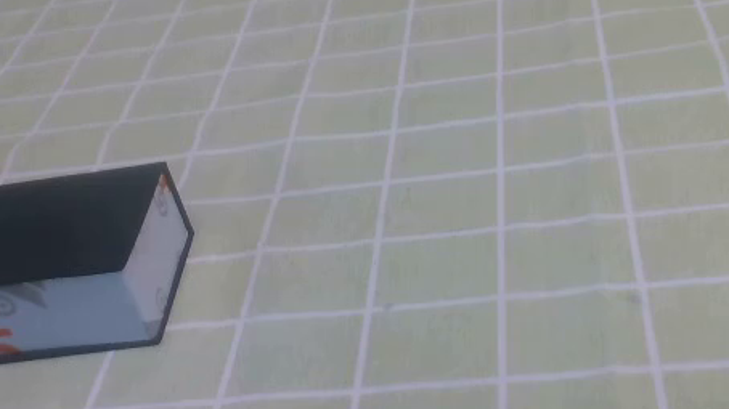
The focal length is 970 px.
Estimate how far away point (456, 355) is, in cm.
34.1
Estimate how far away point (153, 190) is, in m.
0.376
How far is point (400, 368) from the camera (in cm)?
34.0
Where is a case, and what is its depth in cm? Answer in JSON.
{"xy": [40, 267], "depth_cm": 34.4}
